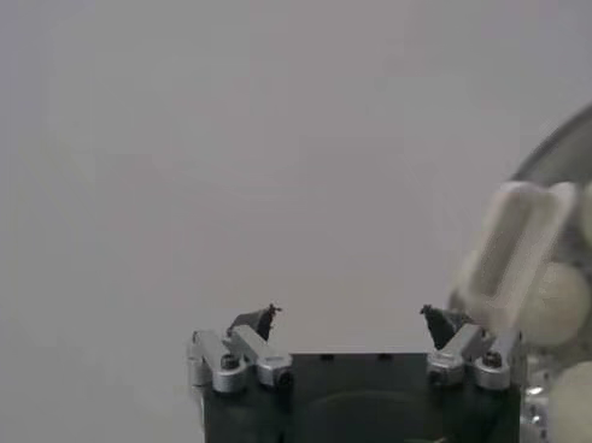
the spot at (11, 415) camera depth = 0.567 m
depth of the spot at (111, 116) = 0.560 m
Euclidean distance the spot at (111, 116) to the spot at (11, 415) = 0.429 m
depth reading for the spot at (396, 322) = 0.570 m
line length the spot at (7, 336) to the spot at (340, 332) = 0.453 m
